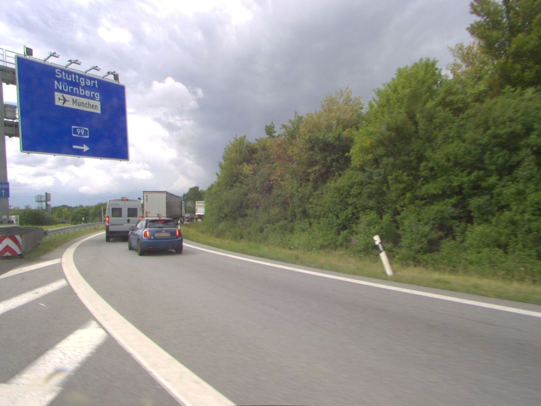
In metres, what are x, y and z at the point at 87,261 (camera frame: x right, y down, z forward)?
(-6.09, 1.87, 10.94)

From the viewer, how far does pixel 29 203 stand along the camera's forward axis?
6153 centimetres

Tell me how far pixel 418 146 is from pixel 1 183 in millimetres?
22436

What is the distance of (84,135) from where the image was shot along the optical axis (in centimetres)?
2292

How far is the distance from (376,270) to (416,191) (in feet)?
16.4

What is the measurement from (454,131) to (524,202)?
9.66 feet

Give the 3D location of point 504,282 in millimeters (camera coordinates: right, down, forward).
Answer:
(4917, 1605, 6984)

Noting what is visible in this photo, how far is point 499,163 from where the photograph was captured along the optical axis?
9.65 m

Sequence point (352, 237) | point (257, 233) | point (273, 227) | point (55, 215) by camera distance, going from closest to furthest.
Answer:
point (352, 237)
point (273, 227)
point (257, 233)
point (55, 215)

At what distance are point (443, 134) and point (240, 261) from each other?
25.6 ft

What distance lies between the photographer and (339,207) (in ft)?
50.4

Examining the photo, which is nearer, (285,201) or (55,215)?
(285,201)

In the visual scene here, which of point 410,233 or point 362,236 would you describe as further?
point 362,236

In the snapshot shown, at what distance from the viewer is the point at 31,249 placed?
13.9 metres

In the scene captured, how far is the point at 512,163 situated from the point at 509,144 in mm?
554

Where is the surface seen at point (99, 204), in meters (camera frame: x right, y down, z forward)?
(-28.16, 0.17, 54.31)

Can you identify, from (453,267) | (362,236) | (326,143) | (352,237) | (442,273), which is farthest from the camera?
(326,143)

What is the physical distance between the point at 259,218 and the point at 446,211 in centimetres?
1127

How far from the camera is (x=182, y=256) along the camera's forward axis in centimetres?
1242

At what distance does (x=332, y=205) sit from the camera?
1554cm

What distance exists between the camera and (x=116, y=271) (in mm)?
8930

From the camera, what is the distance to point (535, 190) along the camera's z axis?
8870 millimetres

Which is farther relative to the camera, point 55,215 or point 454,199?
point 55,215
